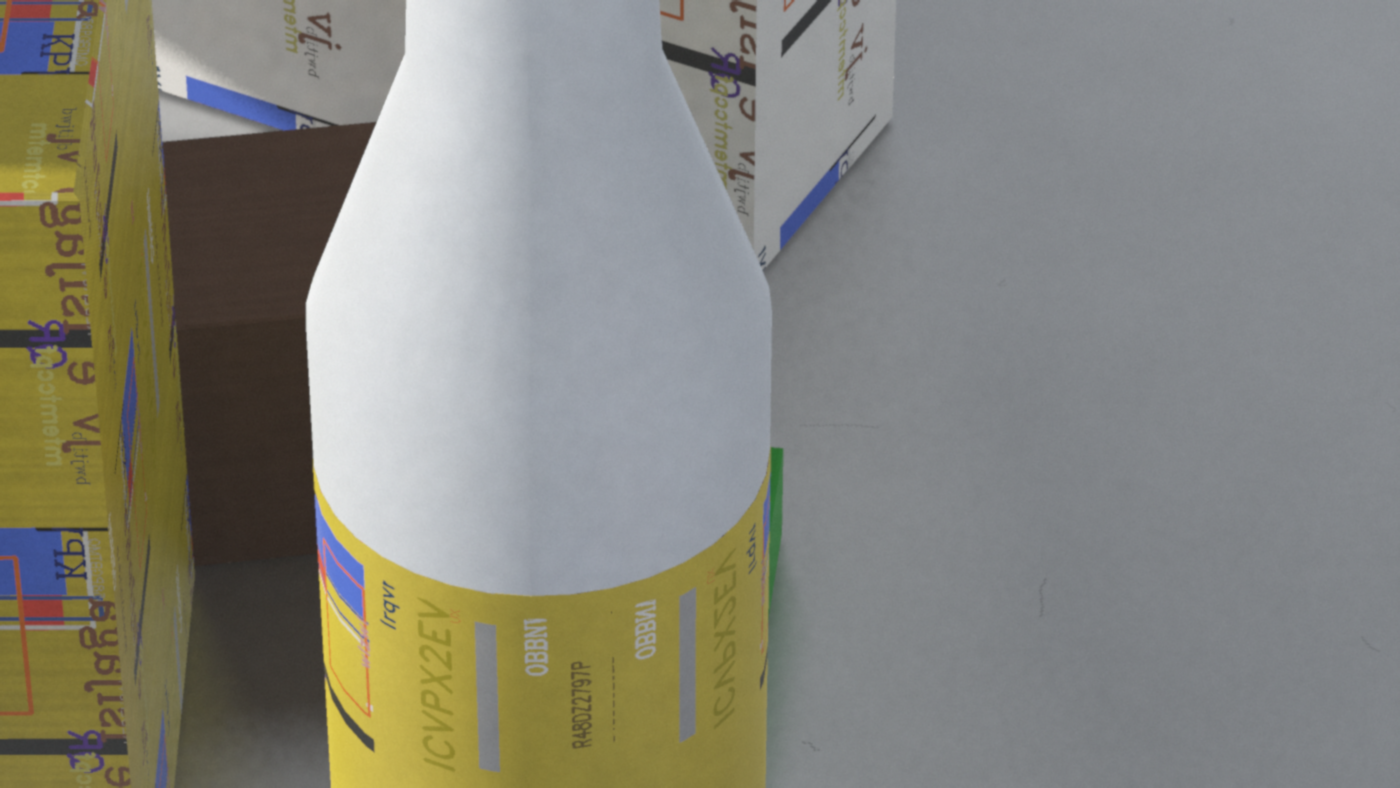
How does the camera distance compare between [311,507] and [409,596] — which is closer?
[409,596]

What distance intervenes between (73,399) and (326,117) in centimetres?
24.2

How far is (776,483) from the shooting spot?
84.7 cm

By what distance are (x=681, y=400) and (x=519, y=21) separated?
0.057 m

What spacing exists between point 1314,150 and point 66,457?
30.8 centimetres

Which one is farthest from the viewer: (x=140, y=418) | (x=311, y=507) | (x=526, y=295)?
(x=311, y=507)

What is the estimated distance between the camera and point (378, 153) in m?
0.668

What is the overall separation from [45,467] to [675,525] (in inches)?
3.57

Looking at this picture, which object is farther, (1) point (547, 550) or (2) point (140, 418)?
(2) point (140, 418)

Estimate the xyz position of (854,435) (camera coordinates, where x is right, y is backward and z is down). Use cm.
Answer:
(2.6, -88.6, 0.7)

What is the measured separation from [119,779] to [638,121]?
14.7cm

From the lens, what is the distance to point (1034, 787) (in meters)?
0.820

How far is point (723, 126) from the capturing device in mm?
899

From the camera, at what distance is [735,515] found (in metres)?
0.690

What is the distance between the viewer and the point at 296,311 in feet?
2.727

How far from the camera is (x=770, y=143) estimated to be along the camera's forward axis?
0.904 meters

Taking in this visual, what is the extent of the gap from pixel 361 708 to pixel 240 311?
0.137m

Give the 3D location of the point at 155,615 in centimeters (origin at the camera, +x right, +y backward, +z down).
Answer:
(-8.0, -78.9, 3.3)

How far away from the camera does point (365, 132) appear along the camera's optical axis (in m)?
0.868

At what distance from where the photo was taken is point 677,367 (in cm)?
66.8

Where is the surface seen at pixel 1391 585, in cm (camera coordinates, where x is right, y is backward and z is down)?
(11.1, -85.7, 3.1)

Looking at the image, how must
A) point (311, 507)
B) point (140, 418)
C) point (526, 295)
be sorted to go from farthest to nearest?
point (311, 507) → point (140, 418) → point (526, 295)
